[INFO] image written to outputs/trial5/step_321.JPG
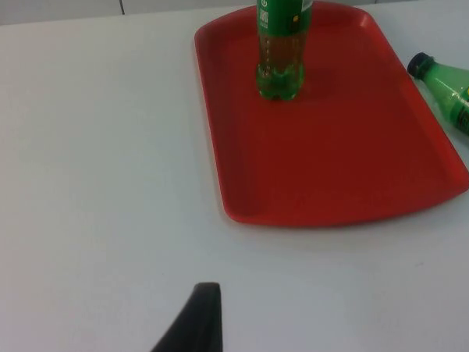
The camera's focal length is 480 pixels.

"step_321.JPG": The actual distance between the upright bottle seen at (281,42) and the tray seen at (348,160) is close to 15 cm.
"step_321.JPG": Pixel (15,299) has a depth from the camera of 43 cm.
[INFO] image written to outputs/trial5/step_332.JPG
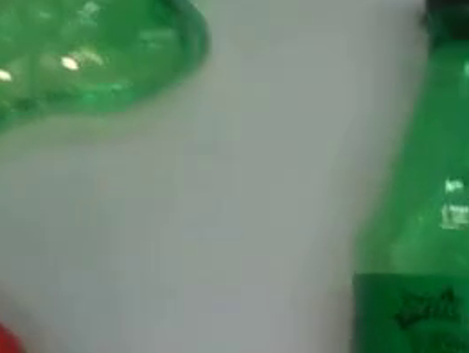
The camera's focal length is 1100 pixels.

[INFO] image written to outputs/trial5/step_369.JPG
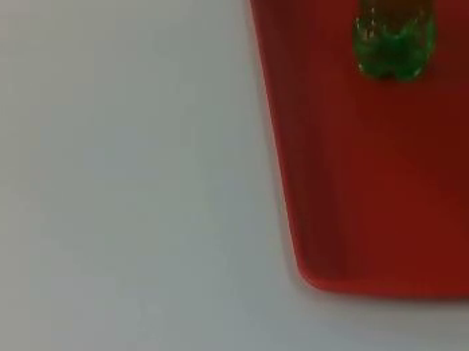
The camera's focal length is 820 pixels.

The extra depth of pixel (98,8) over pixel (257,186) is 15 cm.
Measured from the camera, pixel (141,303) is 48 cm away.
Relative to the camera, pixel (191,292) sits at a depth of 48 cm.
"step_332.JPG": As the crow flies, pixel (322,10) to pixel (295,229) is 7 cm.
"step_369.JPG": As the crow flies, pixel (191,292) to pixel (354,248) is 10 cm.
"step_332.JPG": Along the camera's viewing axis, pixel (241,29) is 33 cm out.
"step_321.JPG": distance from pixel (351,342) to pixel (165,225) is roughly 20 cm
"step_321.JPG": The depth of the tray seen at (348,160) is 53 cm.
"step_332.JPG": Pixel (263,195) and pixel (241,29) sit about 5 cm from each other.
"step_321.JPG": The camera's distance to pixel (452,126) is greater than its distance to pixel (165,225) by 9 cm.
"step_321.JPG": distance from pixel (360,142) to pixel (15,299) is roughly 39 cm
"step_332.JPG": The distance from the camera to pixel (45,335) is 33 cm.
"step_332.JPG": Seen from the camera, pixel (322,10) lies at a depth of 33 cm.
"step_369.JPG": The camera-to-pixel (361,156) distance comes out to 54 cm.
